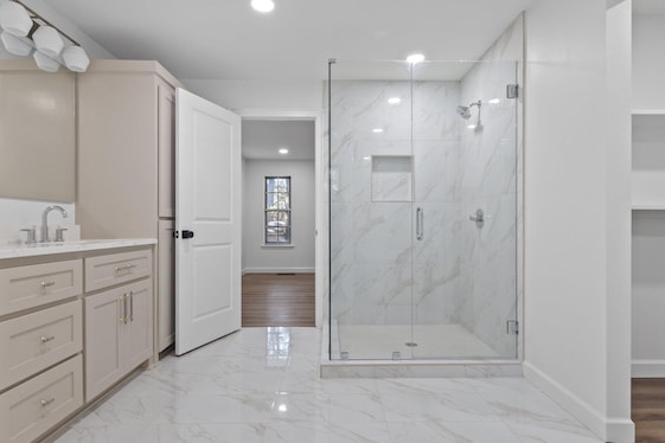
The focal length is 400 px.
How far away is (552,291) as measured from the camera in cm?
222

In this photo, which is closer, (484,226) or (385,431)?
(385,431)

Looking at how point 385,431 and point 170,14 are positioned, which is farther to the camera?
point 170,14

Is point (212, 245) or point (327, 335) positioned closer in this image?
point (327, 335)

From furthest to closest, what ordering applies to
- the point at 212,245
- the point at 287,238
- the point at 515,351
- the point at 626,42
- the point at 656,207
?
the point at 287,238
the point at 212,245
the point at 515,351
the point at 656,207
the point at 626,42

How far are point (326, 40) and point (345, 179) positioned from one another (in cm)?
108

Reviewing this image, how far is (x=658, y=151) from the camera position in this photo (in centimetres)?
240

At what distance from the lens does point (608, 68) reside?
178cm

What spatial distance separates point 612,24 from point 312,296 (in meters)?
4.52

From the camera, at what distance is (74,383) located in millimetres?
1890

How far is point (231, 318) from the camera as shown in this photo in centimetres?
358

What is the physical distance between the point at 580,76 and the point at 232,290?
2993 mm

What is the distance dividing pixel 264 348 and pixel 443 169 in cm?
197

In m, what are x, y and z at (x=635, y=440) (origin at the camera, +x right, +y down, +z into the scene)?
(1.38, 0.99, 1.76)

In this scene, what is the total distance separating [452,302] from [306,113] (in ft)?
7.25

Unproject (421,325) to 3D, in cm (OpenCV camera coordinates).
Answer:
(66, 77, 291)

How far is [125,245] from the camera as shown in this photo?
236 cm

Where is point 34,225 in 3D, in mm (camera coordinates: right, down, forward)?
(-1704, 25, 2313)

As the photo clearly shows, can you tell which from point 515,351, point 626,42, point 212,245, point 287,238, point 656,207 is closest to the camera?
point 626,42

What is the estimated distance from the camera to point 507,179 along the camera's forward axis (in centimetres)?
275

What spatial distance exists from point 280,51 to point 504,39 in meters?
1.71

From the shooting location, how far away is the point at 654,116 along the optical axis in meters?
2.32

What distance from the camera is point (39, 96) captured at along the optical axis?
246cm
